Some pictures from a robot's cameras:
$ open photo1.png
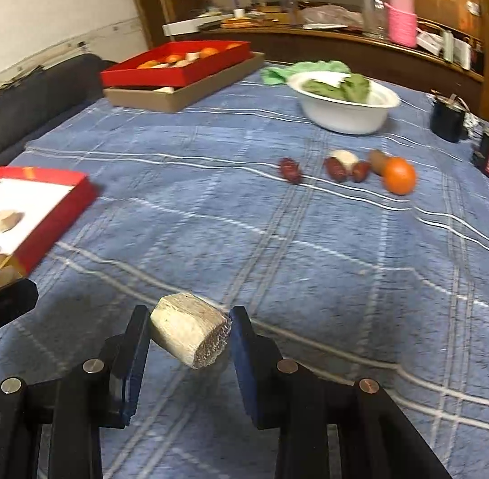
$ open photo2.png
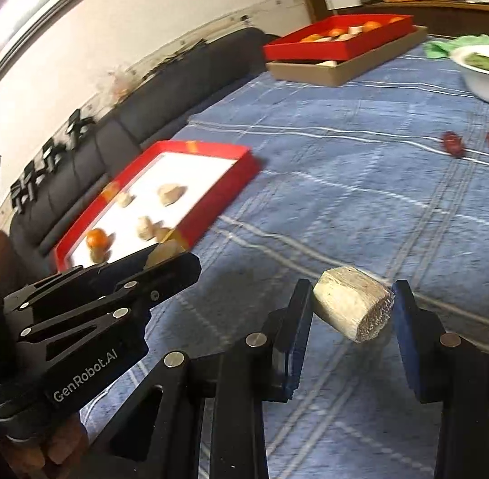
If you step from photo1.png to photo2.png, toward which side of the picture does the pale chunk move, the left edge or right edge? right edge
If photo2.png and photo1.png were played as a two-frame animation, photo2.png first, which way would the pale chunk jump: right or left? left
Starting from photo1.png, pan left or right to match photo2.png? left
